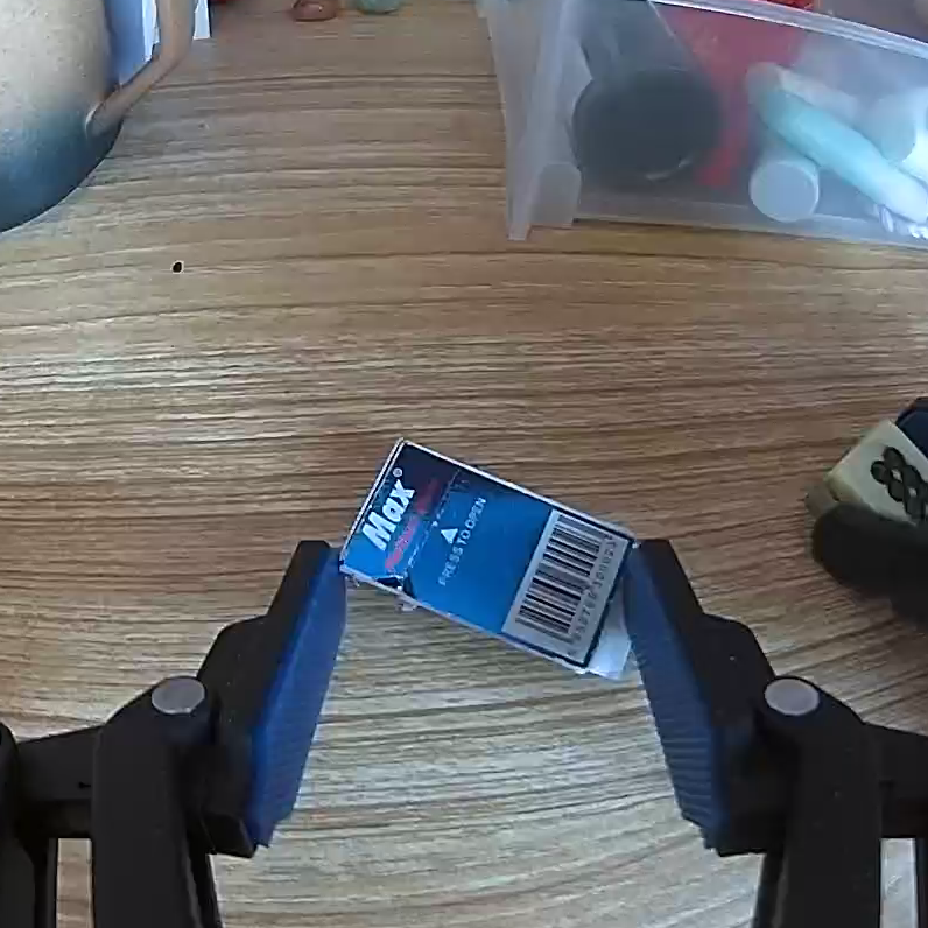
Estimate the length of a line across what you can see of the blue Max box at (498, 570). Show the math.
Real size ≈ 2.6 cm
Endpoints: (475, 628), (530, 493)
Size in pixels = √((530 - 475)² + (628 - 493)²) = 146 px
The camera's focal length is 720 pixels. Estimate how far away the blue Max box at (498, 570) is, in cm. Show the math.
Depth = focal length × real size / size in pixels = 720 × 2.6 / 146 = 12.8 cm
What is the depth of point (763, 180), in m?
0.18
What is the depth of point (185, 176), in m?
0.20
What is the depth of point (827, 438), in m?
0.16
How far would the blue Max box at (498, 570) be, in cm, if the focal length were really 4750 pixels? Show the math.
Depth = focal length × real size / size in pixels = 4750 × 2.6 / 146 = 84.6 cm
